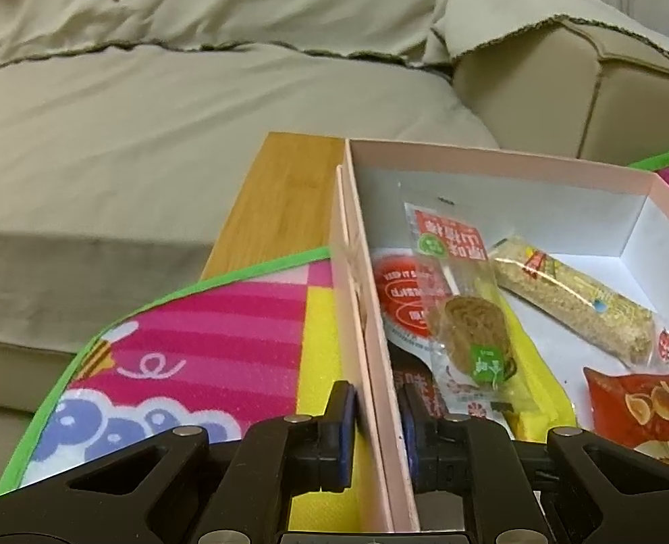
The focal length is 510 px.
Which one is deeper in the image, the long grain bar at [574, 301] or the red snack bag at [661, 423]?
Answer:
The more distant is the long grain bar.
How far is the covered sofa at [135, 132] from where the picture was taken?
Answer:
Depth: 56.7 centimetres.
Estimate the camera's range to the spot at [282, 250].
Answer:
The depth is 29.6 centimetres.
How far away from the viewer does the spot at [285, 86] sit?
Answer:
Maybe 70.7 centimetres.
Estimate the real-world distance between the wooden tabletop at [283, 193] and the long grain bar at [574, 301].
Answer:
roughly 20.6 centimetres
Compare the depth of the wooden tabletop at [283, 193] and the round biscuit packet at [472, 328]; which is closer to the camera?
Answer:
The round biscuit packet is the nearer one.
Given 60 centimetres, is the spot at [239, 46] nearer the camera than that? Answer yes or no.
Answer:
no
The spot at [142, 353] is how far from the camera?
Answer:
The depth is 21.1 centimetres.
